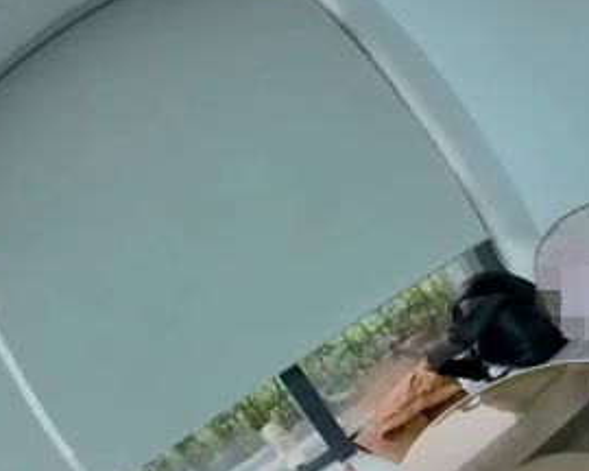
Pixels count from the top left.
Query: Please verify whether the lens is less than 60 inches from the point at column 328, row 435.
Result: Yes
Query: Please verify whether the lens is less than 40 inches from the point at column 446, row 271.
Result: No
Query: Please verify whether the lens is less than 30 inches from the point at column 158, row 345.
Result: No
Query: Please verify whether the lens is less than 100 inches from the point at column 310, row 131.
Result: Yes
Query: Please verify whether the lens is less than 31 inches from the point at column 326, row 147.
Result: No
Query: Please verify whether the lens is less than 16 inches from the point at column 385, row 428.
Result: No
